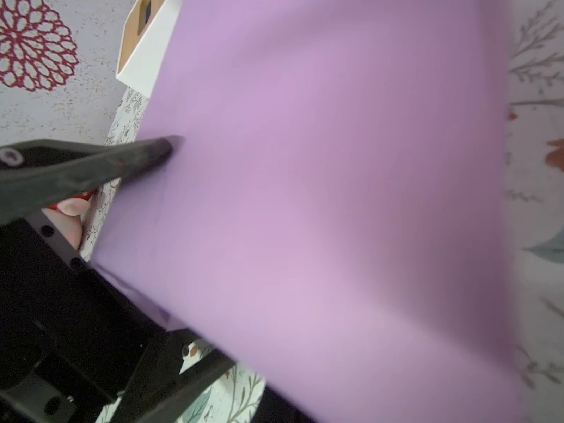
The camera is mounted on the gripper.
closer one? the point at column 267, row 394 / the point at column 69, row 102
the point at column 267, row 394
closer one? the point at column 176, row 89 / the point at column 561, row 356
the point at column 561, row 356
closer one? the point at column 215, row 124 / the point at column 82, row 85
the point at column 215, row 124
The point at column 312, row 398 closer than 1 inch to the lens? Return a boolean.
false
